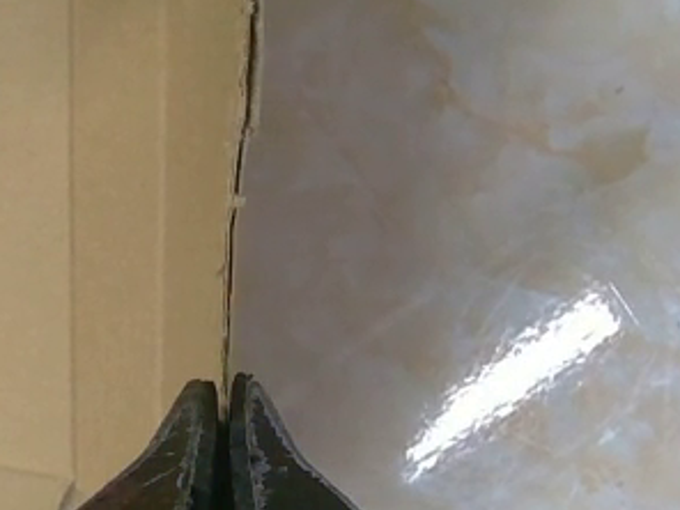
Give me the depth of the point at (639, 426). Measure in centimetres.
28 centimetres.
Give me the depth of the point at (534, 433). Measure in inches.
11 inches.
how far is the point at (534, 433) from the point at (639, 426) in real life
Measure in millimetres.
31 millimetres.
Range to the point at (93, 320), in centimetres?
29 centimetres.
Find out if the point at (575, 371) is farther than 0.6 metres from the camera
No.
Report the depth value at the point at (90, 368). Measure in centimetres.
30 centimetres.
